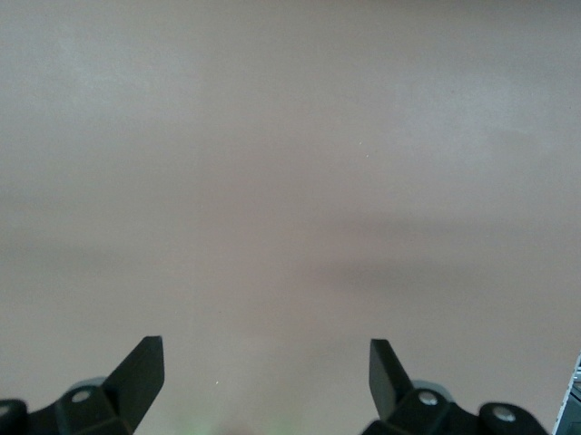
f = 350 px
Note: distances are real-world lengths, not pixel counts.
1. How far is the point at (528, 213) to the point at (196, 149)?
56.1 centimetres
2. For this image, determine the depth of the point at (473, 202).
58.4 centimetres
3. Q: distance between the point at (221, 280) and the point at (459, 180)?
42.6 centimetres
